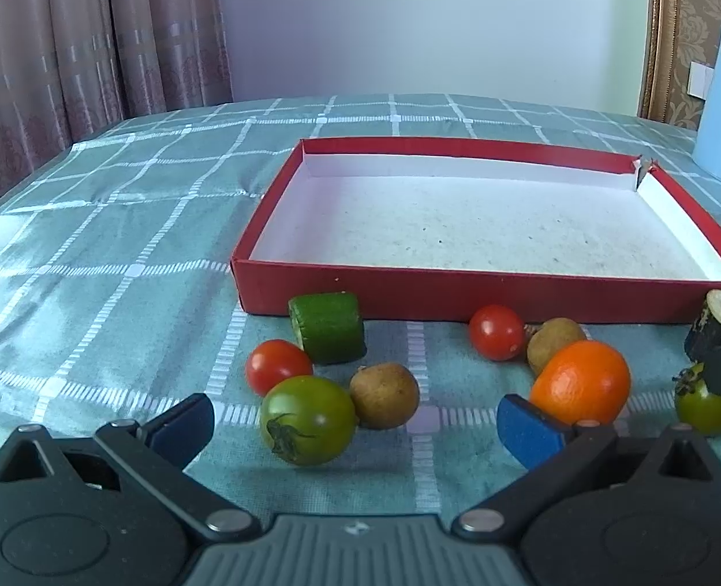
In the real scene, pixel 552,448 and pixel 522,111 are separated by 59.4 cm, point to point.
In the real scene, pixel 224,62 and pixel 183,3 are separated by 25.3 cm, point to point.
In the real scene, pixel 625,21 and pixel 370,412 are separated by 118.0 cm, point to point.
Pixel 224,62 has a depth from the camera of 117.5 cm.
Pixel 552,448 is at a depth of 9.7 cm.
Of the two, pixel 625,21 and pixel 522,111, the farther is pixel 625,21.
